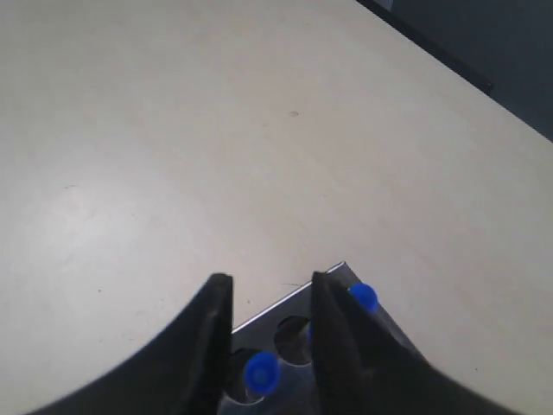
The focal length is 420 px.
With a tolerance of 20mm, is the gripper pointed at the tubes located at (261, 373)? no
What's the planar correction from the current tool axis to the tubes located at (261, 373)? left 4mm, down 37mm
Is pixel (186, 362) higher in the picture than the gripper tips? no
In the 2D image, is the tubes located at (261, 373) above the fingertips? no
